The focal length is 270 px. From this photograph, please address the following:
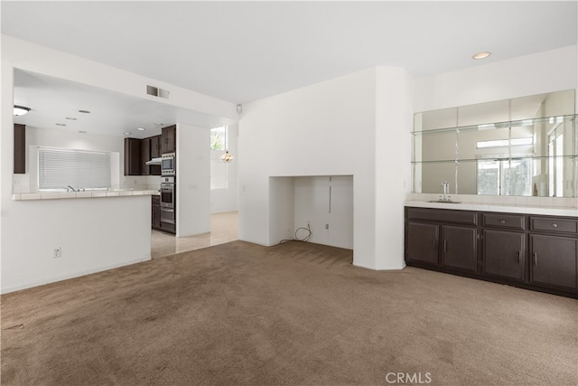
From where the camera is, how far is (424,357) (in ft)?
6.27

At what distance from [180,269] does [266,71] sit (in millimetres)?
3111

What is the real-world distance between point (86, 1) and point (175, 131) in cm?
373

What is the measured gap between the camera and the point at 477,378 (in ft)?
5.62

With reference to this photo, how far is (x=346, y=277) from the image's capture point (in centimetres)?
357

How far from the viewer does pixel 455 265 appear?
3.55 metres

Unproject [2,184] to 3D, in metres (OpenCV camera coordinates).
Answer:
(-3.12, -0.09, 2.98)

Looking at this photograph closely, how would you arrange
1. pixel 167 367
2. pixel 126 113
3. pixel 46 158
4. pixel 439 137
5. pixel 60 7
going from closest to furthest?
pixel 167 367, pixel 60 7, pixel 439 137, pixel 126 113, pixel 46 158

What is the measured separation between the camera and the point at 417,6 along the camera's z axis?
2.51 m

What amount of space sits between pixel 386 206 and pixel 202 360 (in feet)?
9.83

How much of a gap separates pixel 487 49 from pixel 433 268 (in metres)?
2.82

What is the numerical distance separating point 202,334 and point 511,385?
2.10 m

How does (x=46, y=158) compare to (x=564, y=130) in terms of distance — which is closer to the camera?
(x=564, y=130)

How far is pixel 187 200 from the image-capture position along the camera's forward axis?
6188 millimetres

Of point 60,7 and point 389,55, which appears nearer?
point 60,7

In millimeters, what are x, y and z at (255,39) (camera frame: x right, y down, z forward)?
(-383, -1736, 3098)

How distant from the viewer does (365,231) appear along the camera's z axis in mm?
4000

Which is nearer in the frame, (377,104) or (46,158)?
(377,104)

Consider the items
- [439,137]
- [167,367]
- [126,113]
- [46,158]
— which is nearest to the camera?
[167,367]

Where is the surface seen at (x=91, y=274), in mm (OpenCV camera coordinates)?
(-2639, 1087, 3664)

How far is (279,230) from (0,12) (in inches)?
181

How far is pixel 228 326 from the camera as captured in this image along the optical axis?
91.2 inches

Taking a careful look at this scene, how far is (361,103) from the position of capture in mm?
3984
